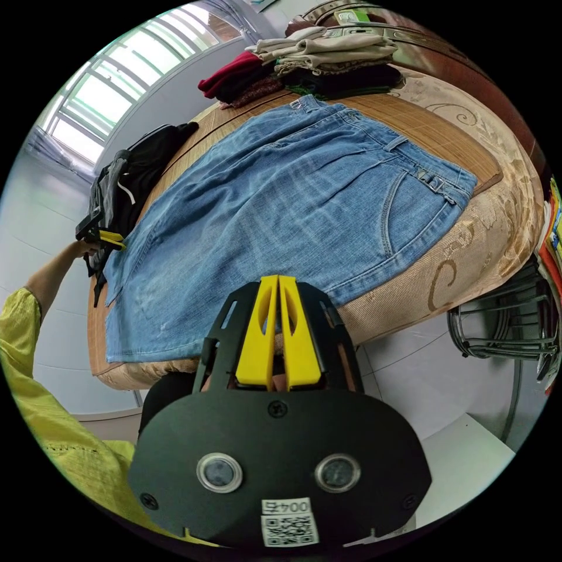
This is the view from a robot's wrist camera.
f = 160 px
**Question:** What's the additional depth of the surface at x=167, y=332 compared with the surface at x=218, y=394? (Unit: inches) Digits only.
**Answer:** 7.5

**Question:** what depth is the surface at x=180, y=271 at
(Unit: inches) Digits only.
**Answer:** 10.2

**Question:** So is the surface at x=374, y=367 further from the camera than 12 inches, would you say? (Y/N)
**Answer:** Y

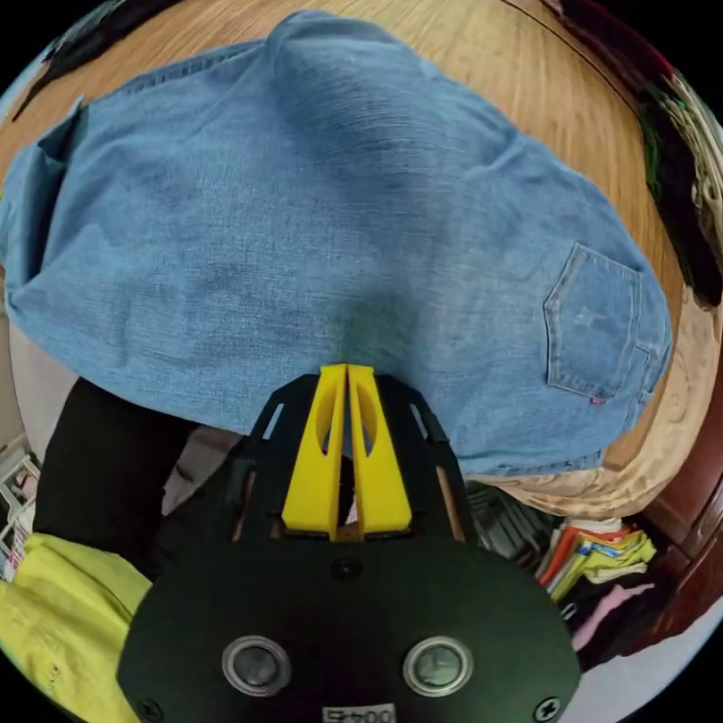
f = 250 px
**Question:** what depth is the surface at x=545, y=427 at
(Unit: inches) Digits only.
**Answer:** 9.2

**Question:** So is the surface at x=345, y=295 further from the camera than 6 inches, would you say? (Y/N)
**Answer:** Y

